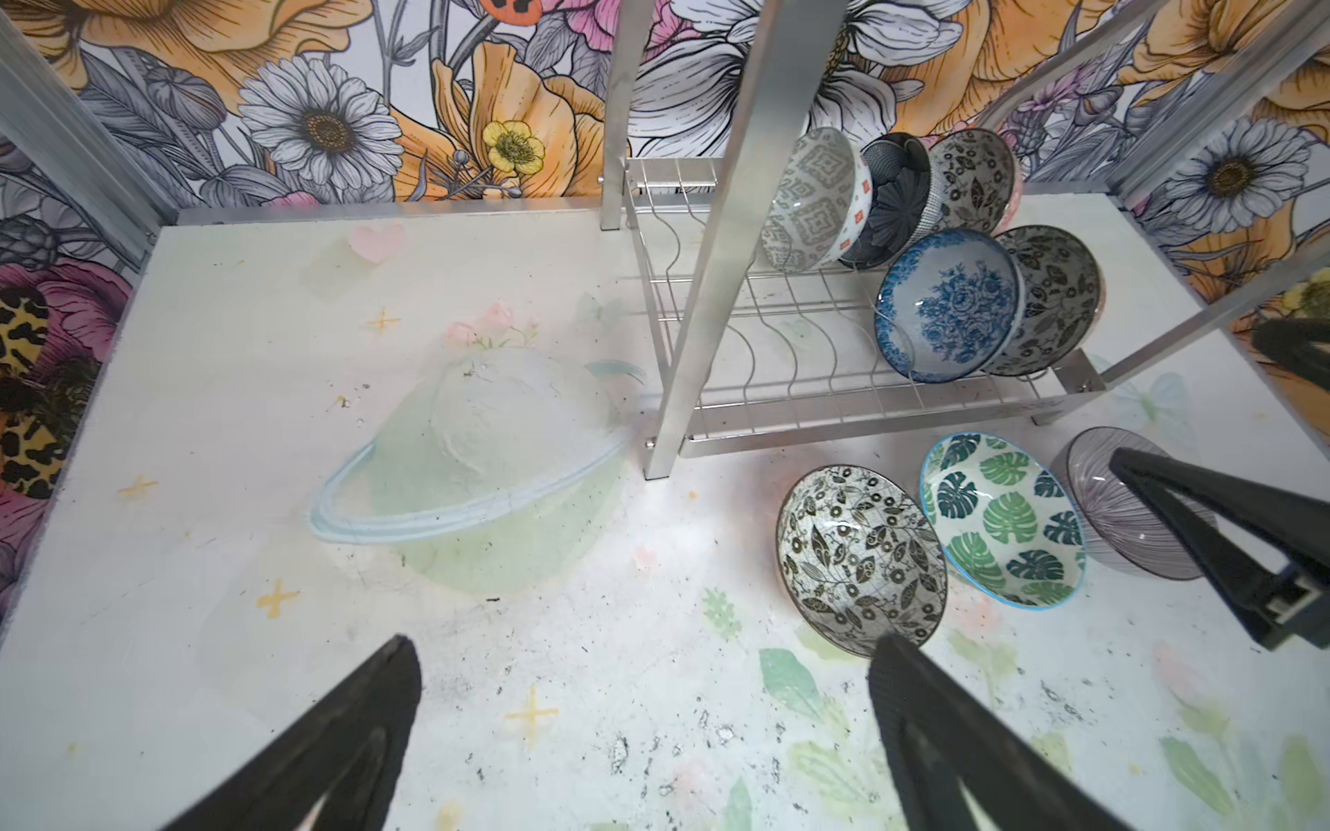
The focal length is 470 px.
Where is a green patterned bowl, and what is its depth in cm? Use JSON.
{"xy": [999, 509], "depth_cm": 38.4}
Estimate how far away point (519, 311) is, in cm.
44.0
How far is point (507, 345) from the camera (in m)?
0.42
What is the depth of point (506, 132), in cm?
47.0
